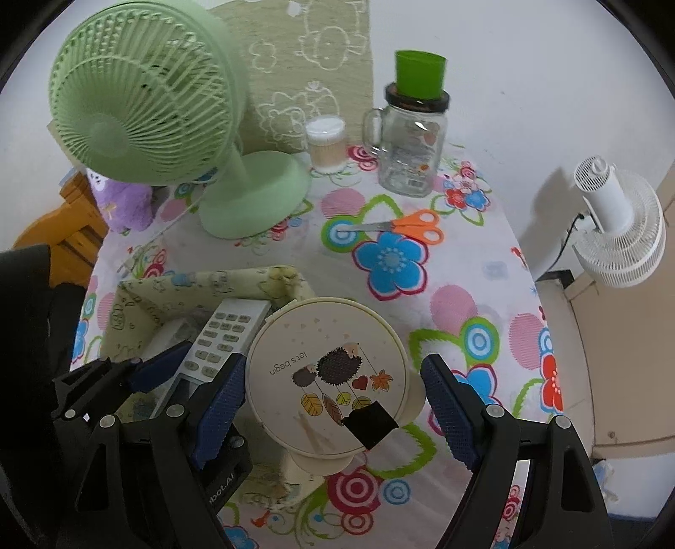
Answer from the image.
### Along the viewing direction, how far away is point [468, 129]? A rough figure will do.
Point [468, 129] sits about 36 cm away.

### quick q: point [238, 258] under 20 cm from the cam?
No

### When you look at this photo, can you tell me which of the two, point [310, 421] or point [547, 230], is positioned farther away from the camera that took it?
Point [547, 230].

### Is it more than 30 cm from the camera to point [185, 101]?
No

### Along the viewing direction, how far away is point [353, 287]? A rough figure will do.
27 cm from the camera.

### Quick one: depth of point [441, 299]? A rough figure will do.
It's 26 cm away.

### Let me check the distance from point [310, 421] to point [353, 287]. A rough figure will do.
My estimate is 18 cm.

### Estimate the distance that separates point [441, 299] and point [468, 129]. A rough figure will do.
They're about 34 cm apart.

